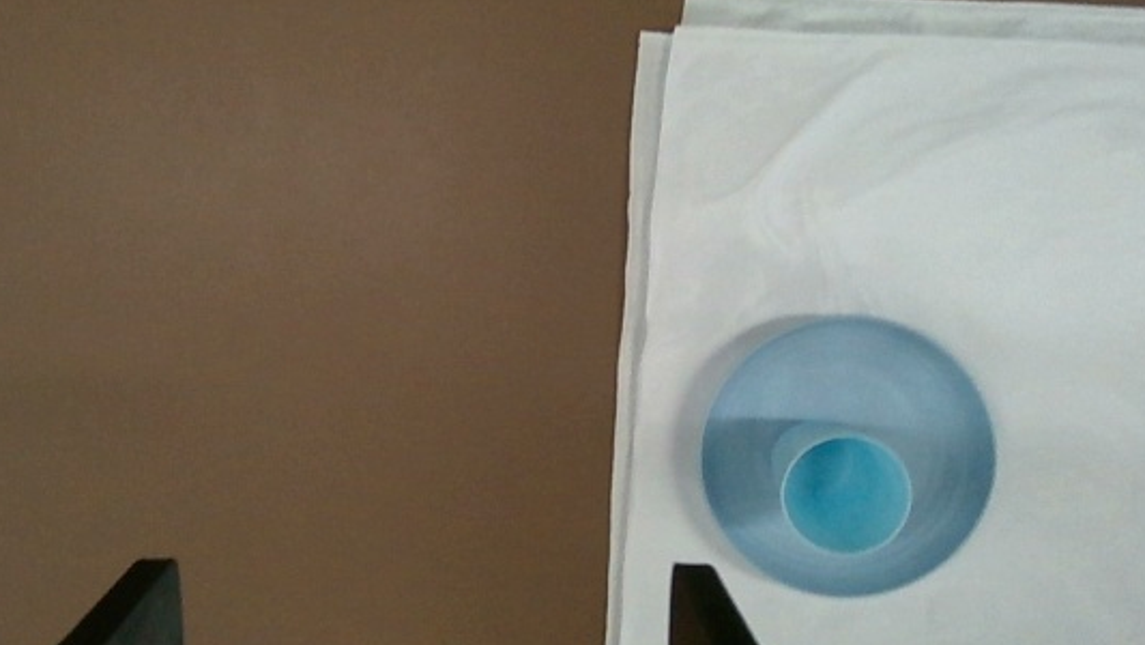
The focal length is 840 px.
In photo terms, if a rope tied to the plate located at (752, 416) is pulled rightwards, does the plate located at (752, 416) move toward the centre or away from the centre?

away from the centre

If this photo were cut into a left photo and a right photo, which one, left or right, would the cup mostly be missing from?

left

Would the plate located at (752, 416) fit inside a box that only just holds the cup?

no

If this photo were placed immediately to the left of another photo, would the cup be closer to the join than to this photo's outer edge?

yes

